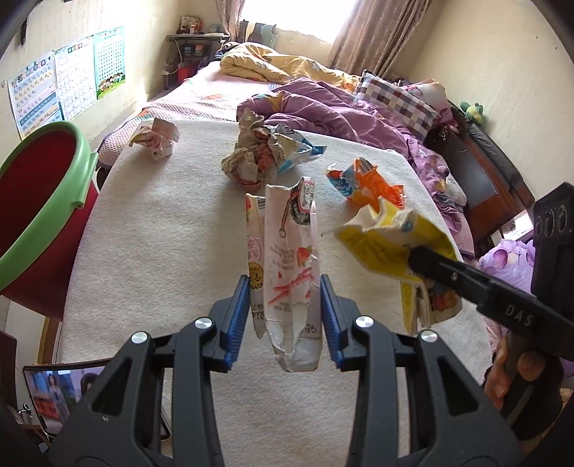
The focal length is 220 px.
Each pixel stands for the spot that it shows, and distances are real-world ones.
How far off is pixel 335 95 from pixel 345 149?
1040 millimetres

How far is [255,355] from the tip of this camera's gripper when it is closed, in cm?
7.4

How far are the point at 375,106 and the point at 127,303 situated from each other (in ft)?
5.571

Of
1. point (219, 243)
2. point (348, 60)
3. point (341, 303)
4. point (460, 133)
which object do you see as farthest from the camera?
point (348, 60)

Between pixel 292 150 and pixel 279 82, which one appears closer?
pixel 292 150

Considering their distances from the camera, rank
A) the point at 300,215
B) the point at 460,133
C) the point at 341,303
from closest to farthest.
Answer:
1. the point at 341,303
2. the point at 300,215
3. the point at 460,133

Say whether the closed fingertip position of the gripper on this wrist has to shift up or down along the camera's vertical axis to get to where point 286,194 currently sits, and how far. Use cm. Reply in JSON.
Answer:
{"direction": "up", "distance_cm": 5.2}

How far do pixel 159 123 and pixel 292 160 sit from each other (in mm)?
181

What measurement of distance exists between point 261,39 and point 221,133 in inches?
101.44

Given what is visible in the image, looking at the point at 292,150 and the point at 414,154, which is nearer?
the point at 292,150

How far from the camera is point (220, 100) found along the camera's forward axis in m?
1.083

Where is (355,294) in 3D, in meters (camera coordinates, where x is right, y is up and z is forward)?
(0.070, -0.069, 0.207)

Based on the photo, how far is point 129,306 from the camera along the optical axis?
0.141m

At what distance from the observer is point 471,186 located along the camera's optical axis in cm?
106.0

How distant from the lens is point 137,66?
134.4 centimetres

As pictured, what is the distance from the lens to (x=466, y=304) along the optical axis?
9.19 inches

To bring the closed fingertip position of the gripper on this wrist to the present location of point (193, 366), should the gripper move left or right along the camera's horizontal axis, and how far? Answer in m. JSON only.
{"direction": "left", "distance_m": 0.028}

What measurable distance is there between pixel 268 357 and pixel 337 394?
7.0 cm

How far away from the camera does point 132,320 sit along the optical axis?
13.5 cm

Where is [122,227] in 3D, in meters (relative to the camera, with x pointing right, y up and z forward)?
(-0.165, -0.002, 0.179)

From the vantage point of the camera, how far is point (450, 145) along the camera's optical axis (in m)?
1.263

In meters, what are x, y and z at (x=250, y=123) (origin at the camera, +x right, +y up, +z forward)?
(-0.041, 0.119, 0.237)

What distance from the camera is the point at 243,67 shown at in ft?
4.403

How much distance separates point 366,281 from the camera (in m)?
0.219

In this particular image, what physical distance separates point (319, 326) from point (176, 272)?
0.449ft

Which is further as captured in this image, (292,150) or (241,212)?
(292,150)

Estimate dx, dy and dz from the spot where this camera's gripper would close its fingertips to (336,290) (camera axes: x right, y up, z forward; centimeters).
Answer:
(4.9, -2.8, 7.4)
